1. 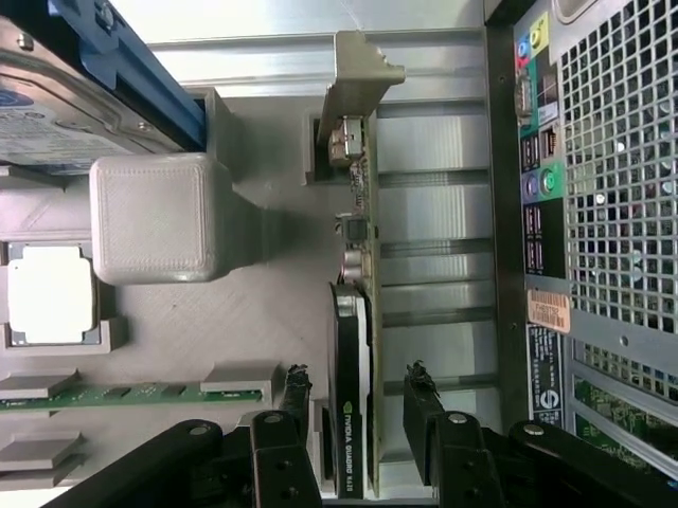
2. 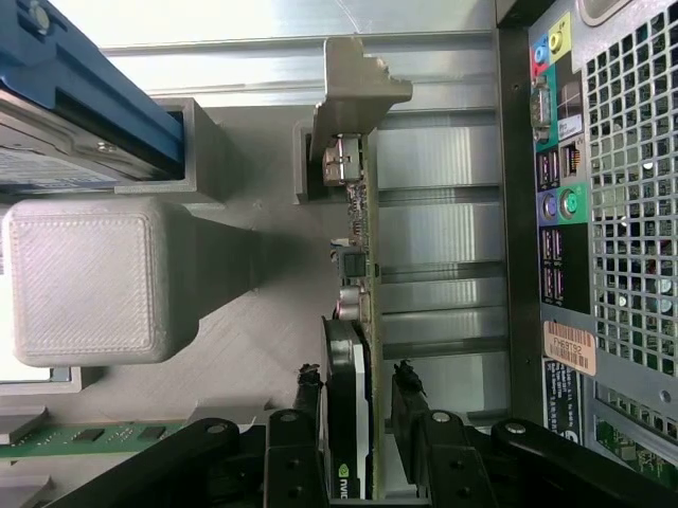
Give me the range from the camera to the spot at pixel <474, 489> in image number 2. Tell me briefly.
7.7 cm or so.
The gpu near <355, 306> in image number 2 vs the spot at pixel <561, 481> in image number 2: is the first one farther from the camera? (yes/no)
yes
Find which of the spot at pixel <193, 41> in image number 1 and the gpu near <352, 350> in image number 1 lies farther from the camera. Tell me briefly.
It would be the spot at pixel <193, 41> in image number 1.
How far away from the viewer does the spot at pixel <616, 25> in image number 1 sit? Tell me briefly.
14.7 cm from the camera.
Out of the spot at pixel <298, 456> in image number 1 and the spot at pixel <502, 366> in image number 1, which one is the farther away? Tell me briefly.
The spot at pixel <502, 366> in image number 1 is the more distant one.
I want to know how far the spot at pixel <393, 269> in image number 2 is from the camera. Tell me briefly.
Its depth is about 21.7 cm.
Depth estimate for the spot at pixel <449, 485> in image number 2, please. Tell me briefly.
Around 7.8 cm.
